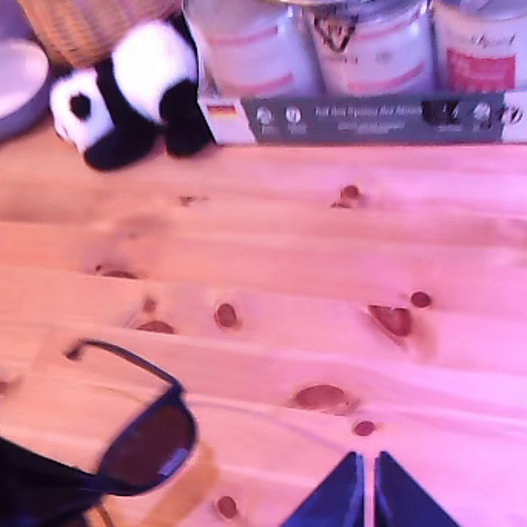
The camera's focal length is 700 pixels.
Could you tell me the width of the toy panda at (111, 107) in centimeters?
Around 13.8 cm
